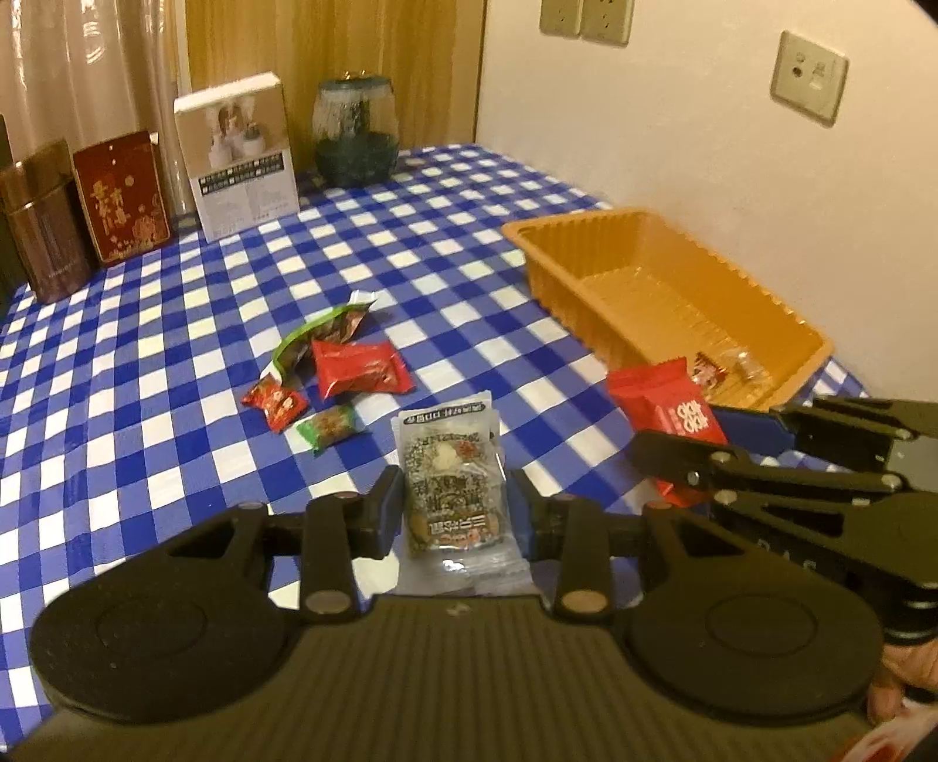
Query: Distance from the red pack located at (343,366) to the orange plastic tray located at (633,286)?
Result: Estimated: 31.2 centimeters.
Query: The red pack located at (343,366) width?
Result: 3.5 centimeters
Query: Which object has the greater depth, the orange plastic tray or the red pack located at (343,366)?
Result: I think the orange plastic tray.
